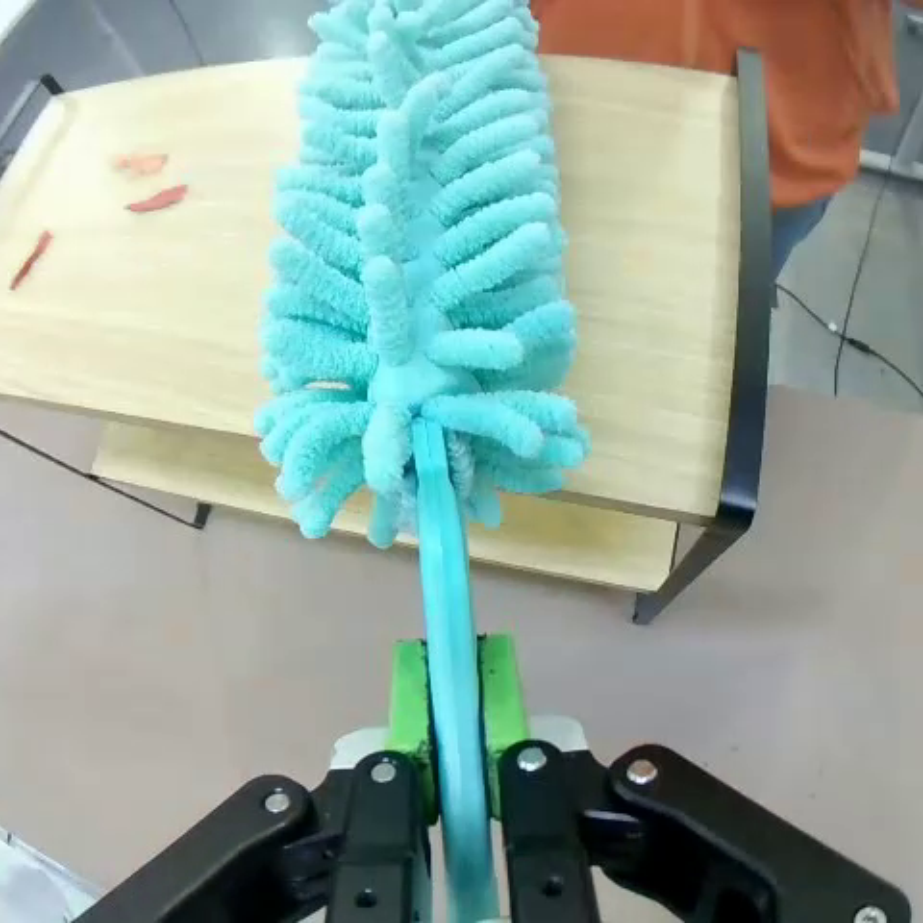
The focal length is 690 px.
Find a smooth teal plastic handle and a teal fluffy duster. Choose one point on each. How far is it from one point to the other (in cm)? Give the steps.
Smooth teal plastic handle: pixel (441, 523), depth ≈ 15.0 cm
Teal fluffy duster: pixel (420, 299), depth ≈ 16.2 cm
Difference in the image plane ≈ 5.3 cm
Depth difference = 16.2 − 15.0 = 1.2 cm
Distance = √(difference in the image plane² + depth difference²) = √(5.3² + 1.2²) = 5.4 cm
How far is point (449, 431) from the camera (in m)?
0.16
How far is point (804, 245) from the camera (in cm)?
145.1
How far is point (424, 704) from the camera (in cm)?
13.7
